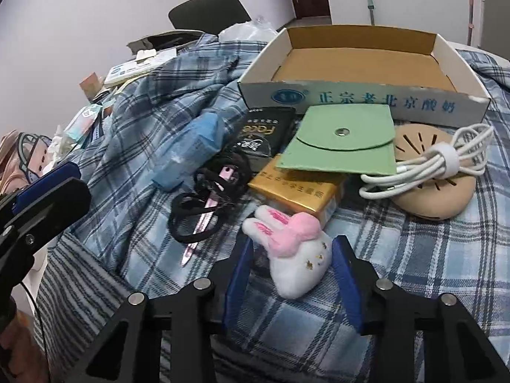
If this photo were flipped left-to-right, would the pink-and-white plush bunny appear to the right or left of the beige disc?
right
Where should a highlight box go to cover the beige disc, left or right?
right
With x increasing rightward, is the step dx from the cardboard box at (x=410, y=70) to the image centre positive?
no
